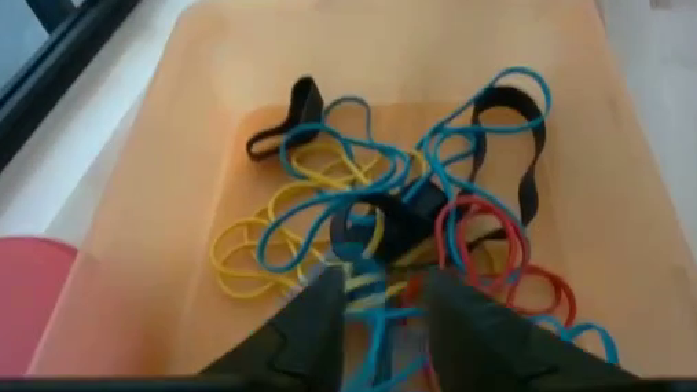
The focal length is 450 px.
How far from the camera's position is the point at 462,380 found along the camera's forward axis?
7.9 centimetres

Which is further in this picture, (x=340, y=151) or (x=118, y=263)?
(x=340, y=151)

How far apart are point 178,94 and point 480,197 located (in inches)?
5.92

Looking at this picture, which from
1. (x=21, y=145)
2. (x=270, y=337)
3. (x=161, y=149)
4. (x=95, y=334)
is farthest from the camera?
(x=21, y=145)

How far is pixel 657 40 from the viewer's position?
10.53 inches

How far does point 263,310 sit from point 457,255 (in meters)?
0.087

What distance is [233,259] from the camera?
20.8 cm

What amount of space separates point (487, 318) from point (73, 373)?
0.471ft

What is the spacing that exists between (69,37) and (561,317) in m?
0.342

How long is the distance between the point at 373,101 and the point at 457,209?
98 mm

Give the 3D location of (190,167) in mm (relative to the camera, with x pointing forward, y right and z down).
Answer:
(225, -80, -15)

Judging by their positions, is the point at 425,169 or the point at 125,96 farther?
the point at 125,96

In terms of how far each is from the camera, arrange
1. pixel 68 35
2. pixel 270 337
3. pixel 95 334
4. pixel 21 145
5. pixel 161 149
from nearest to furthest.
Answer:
pixel 270 337 < pixel 95 334 < pixel 161 149 < pixel 21 145 < pixel 68 35

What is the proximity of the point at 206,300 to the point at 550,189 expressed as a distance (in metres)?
0.170

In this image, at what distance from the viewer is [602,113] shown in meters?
0.178

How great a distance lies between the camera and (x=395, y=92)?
0.260 m

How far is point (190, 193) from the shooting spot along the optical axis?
222mm

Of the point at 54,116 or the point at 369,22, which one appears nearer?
the point at 369,22

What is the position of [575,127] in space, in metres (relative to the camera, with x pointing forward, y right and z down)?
(0.201, 0.102, -0.031)

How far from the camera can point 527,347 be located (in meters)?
0.066

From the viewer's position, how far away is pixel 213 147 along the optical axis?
24.0 centimetres

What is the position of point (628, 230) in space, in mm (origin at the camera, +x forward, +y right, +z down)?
(173, 110, 13)

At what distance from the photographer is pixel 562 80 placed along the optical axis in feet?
0.692
